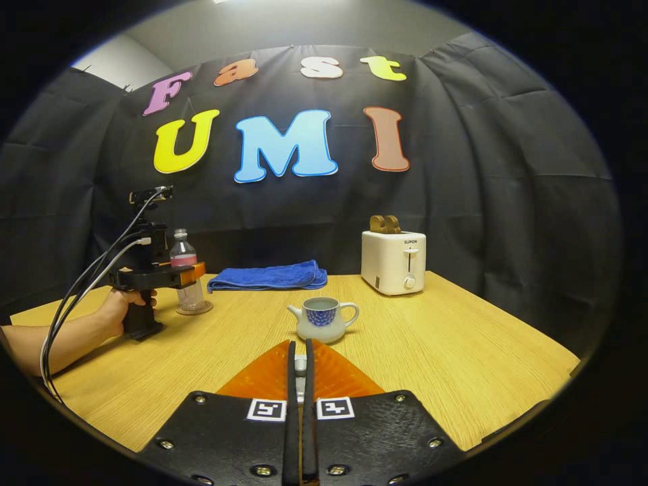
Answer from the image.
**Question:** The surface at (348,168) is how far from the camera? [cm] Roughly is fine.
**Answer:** Roughly 69 centimetres.

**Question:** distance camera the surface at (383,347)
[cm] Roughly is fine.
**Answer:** 28 centimetres.

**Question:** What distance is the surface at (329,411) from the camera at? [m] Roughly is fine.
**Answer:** 0.06 metres, roughly.

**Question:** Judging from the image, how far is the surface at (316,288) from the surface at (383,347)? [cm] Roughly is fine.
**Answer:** Around 32 centimetres.

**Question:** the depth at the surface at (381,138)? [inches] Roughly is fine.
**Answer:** That's 27 inches.

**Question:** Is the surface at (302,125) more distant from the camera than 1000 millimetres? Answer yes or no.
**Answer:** no

